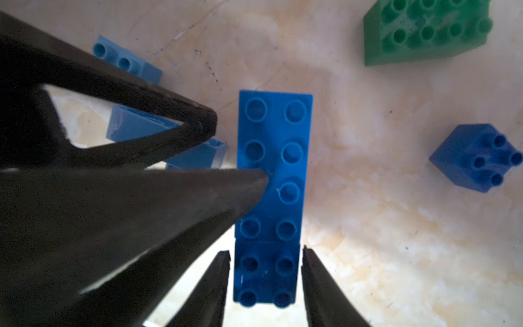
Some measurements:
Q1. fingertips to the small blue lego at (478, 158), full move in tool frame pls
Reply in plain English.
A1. In the end effector's own frame, reaching the small blue lego at (478, 158) takes a move of 0.141 m to the right, 0.036 m up and 0.047 m forward.

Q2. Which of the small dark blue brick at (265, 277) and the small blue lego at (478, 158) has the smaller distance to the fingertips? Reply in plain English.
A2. The fingertips lie closer to one of the small dark blue brick at (265, 277) and the small blue lego at (478, 158): the small dark blue brick.

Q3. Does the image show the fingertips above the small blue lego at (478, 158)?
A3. No.

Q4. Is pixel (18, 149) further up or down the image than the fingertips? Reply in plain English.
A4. In the image, pixel (18, 149) appears further up.

